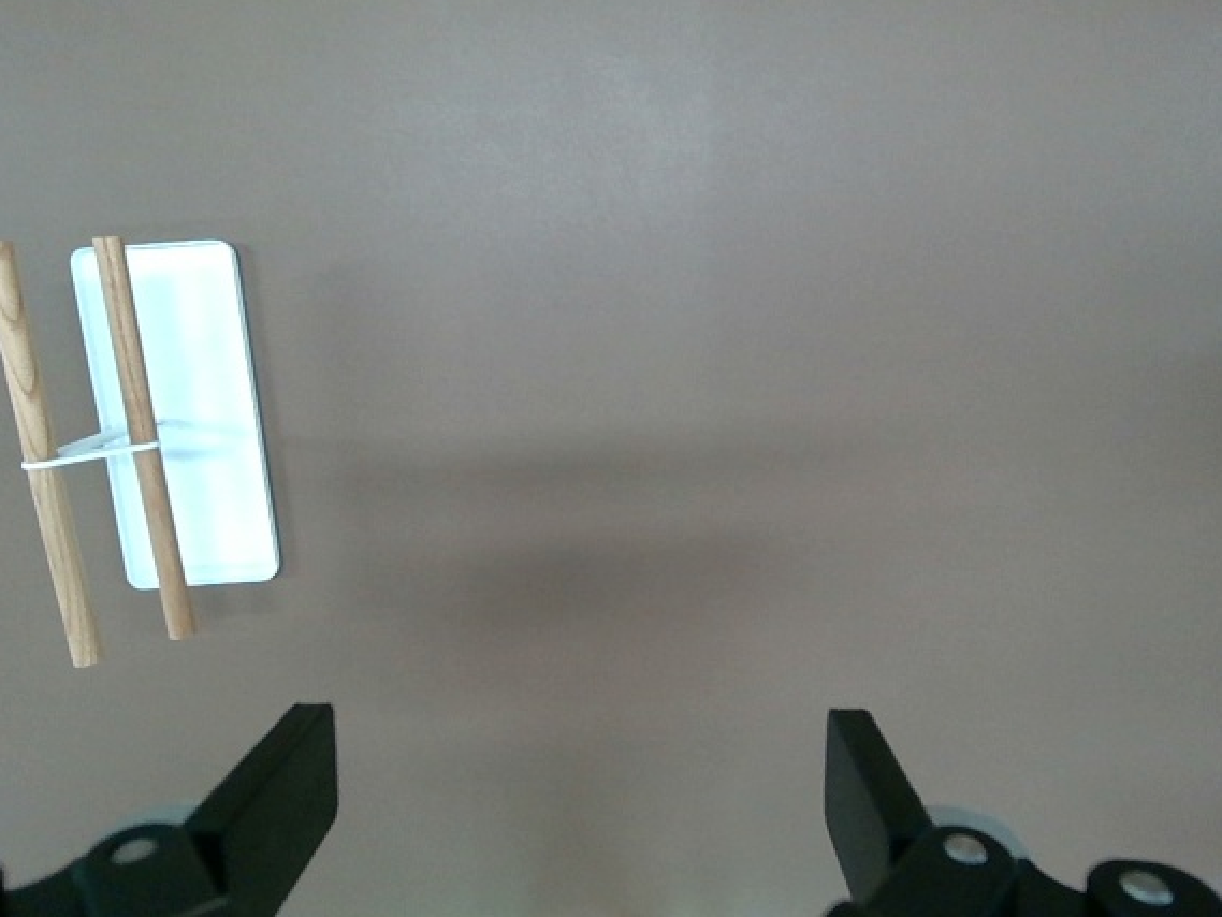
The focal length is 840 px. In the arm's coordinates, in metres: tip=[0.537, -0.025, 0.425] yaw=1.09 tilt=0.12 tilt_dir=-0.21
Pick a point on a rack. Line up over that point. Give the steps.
Rack: at (149, 421)
Where the gripper would land: (603, 379)
Gap right in the picture ≈ -0.258 m
Gap up in the picture ≈ 0.000 m
Picture right, in the arm's axes = (cos(yaw), sin(yaw)) = (cos(1.09), sin(1.09)) = (0.462, 0.887)
Picture up, in the arm's axes = (-sin(yaw), cos(yaw)) = (-0.887, 0.462)
Move = gap right × picture right + gap up × picture up = -0.258 × (0.462, 0.887) + 0.000 × (-0.887, 0.462) = (-0.119, -0.229) m
Goal = tip + move = (0.537, -0.025) + (-0.119, -0.229) = (0.418, -0.254) m
Length of the move = √((-0.119)² + (-0.229)²) = 0.258 m
Already lined up (within 0.02 m)? 0.258 ≥ 0.02, so no
